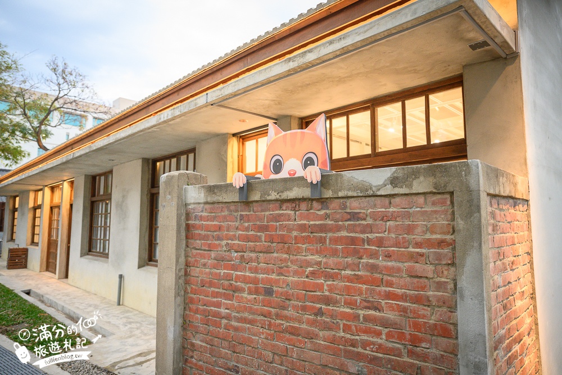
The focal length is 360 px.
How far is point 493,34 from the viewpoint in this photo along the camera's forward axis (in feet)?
10.5

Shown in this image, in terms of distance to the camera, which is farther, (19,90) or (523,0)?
(19,90)

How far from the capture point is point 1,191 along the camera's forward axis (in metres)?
17.5

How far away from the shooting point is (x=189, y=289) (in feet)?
12.8

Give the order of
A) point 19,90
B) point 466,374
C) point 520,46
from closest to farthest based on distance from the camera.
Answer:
point 466,374 → point 520,46 → point 19,90

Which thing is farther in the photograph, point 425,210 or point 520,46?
point 520,46

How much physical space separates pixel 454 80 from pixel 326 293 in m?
2.99

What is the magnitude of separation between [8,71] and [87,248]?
11.6 m

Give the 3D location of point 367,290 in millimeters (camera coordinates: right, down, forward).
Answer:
(637, 758, 2672)

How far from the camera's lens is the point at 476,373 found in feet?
7.24

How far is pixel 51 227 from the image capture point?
47.7 ft

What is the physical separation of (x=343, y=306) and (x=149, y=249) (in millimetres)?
7361

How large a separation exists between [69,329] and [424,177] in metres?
7.31

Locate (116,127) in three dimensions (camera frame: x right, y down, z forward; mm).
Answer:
(-3502, -1269, 7762)

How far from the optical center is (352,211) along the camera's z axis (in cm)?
280

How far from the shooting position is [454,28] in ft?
10.5

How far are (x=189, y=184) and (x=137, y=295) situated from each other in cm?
580

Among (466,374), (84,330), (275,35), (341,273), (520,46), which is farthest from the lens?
(84,330)

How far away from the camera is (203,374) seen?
12.0ft

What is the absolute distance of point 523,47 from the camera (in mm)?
3693

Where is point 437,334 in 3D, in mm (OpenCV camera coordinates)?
(1016, 956, 2365)

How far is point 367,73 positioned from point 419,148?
1.11 m

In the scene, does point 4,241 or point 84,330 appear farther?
point 4,241
